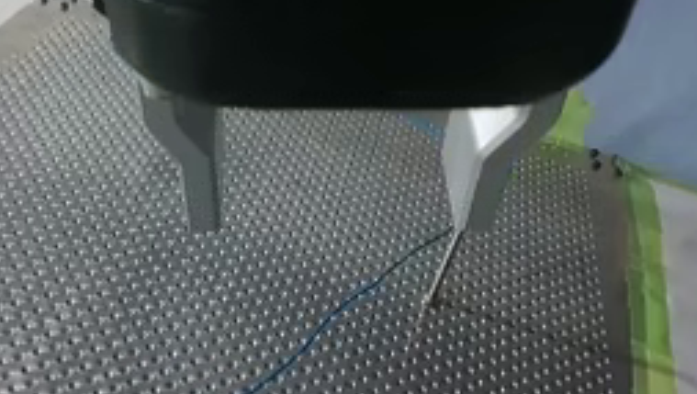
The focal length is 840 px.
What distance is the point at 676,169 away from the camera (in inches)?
50.75

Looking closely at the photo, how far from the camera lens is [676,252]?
1020 mm

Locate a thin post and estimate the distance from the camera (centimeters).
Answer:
[444,271], 81.5 centimeters

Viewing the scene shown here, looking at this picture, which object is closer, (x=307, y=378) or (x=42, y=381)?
(x=42, y=381)

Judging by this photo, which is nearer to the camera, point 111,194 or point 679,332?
point 111,194

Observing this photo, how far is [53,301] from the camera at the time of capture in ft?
2.303

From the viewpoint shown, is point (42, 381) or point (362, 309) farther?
point (362, 309)

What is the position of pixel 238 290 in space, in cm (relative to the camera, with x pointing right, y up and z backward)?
(-10.3, -8.7, -77.5)

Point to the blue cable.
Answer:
(298,354)

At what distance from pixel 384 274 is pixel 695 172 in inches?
25.78

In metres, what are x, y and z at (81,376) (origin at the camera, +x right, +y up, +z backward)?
(-0.211, -0.142, -0.649)

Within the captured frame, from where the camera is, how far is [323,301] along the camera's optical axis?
79.2cm

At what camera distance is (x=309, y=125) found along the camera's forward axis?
3.395 ft

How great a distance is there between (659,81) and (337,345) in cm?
85.7

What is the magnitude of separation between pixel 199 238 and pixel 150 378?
0.604 ft

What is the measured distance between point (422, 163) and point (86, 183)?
0.408 meters

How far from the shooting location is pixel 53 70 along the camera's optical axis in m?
0.988

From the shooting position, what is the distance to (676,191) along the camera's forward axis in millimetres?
1141

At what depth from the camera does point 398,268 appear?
86.1cm
